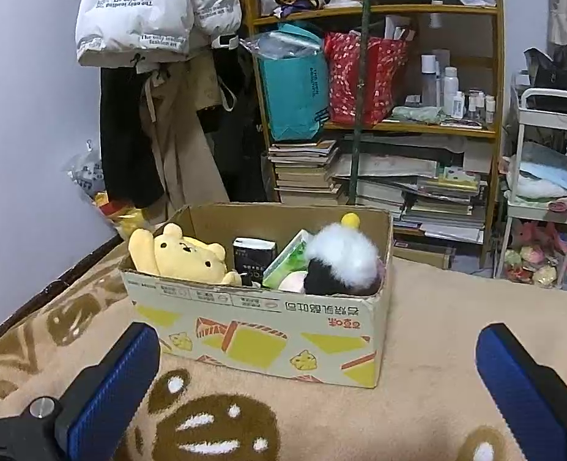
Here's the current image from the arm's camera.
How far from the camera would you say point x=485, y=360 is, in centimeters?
9.5
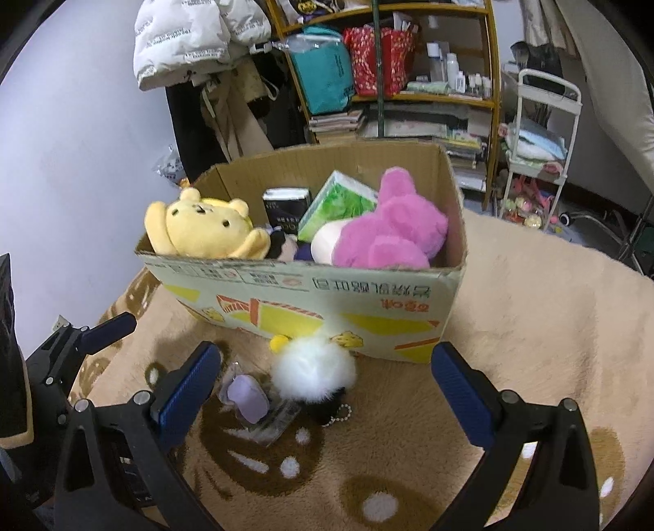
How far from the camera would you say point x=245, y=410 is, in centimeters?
17.6
